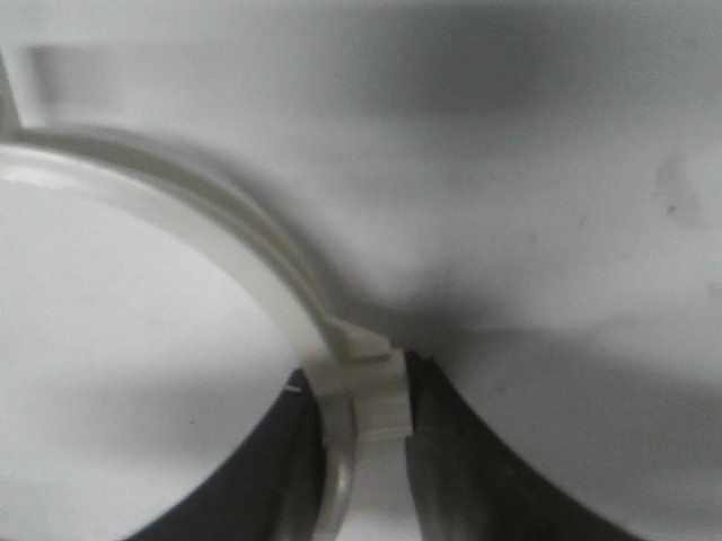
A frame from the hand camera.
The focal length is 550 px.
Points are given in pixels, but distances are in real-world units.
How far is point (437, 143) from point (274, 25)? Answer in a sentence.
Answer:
Measured in 3D, the distance from point (437, 143) to point (274, 25) is 4.0 cm.
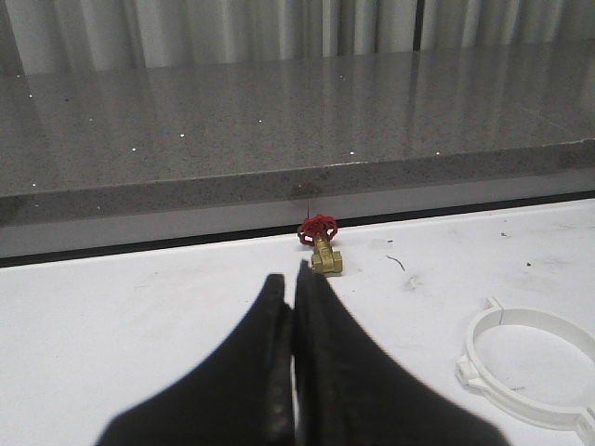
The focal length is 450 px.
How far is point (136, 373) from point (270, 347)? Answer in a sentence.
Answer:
Measured in 3D, the distance from point (136, 373) to point (270, 347) is 38.6 cm.
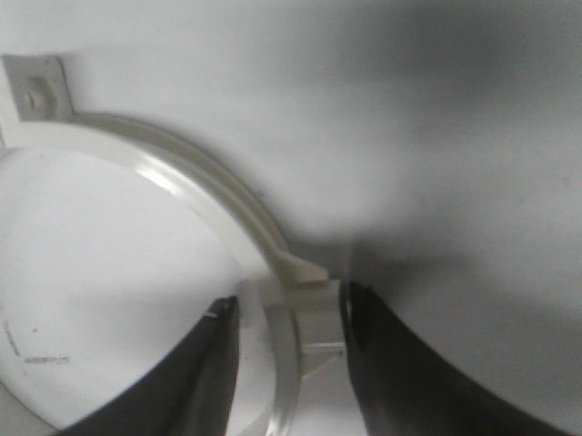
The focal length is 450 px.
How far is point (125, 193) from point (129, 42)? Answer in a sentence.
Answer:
Measured in 3D, the distance from point (125, 193) to point (129, 42) is 4.1 cm.
